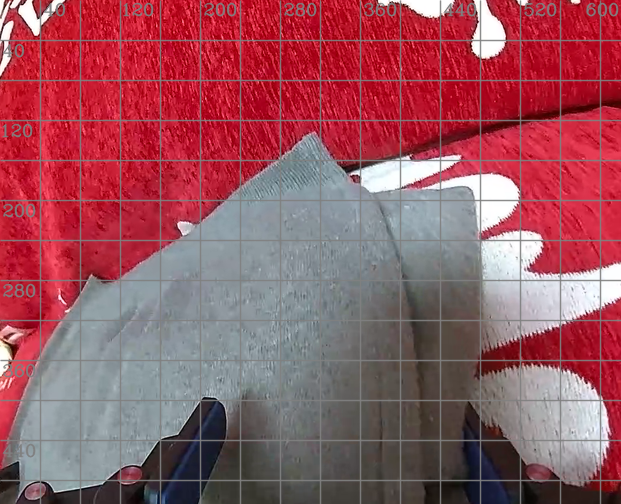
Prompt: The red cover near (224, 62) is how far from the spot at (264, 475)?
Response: about 10.1 inches

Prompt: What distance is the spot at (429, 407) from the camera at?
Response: about 4.0 inches

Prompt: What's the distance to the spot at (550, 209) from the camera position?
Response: about 6.0 inches

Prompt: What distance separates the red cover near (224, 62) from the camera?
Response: about 9.1 inches

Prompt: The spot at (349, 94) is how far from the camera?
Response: about 9.1 inches

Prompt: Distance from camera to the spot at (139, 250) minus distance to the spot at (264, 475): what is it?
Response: about 10.1 inches

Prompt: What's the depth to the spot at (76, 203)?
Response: about 11.9 inches

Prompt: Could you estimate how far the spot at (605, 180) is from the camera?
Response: about 5.8 inches

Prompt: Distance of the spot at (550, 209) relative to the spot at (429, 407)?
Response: about 4.9 inches

